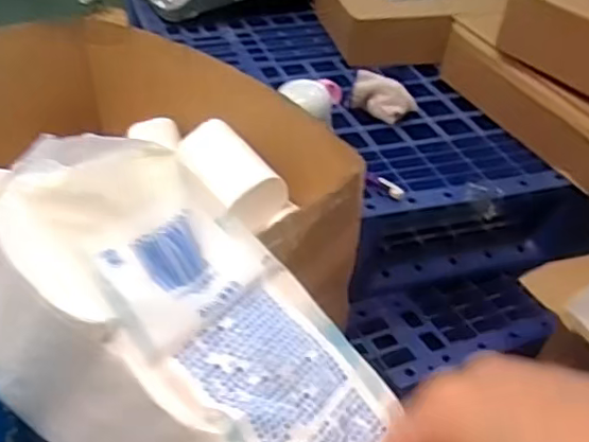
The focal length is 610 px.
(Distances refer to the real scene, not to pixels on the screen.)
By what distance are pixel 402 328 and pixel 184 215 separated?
624 mm

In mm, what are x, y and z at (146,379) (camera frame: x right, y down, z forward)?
(-54, 58, 214)

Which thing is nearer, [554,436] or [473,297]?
[554,436]

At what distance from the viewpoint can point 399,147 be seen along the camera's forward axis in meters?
0.931

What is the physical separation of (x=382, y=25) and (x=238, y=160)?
600mm

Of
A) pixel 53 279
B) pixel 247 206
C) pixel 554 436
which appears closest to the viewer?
pixel 554 436

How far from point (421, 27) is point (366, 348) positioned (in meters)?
0.574

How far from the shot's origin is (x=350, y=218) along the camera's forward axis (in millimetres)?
544

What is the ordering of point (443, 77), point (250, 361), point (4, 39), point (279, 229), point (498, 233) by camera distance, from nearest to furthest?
point (250, 361) < point (279, 229) < point (4, 39) < point (498, 233) < point (443, 77)

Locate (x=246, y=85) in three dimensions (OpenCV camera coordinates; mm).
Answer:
(-52, -136, 660)

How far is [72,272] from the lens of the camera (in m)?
0.218

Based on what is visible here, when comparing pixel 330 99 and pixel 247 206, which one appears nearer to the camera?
pixel 247 206

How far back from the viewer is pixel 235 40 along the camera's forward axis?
1.227m

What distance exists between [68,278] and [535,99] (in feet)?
2.738

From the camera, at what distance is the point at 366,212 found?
80.0 cm

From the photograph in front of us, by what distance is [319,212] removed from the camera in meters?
0.484

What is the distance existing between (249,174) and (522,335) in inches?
18.08

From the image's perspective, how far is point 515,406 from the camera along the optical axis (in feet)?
0.660

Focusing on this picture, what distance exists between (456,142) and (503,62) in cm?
13.1

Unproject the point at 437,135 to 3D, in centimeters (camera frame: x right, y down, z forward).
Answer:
(21.1, -12.2, 96.9)

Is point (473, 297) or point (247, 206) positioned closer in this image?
point (247, 206)

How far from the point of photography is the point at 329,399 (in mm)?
252

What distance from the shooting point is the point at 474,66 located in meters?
1.025
